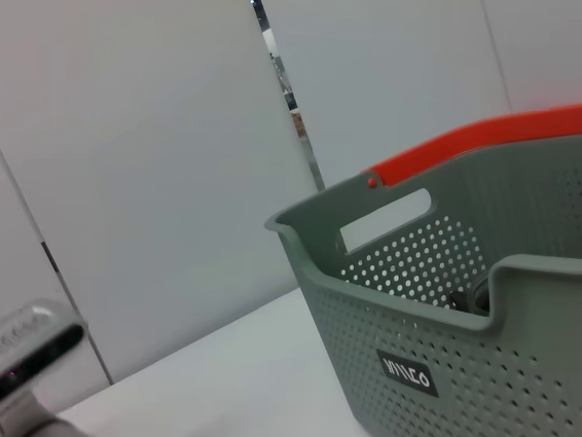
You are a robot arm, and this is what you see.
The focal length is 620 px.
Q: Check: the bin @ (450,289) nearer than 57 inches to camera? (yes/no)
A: Yes
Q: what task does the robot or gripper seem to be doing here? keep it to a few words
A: unclear, maybe moving items into or out of a basket
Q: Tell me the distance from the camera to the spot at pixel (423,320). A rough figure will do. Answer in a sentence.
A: The spot at pixel (423,320) sits about 13 inches away.
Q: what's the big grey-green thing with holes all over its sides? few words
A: a plastic shopping basket
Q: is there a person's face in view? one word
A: no
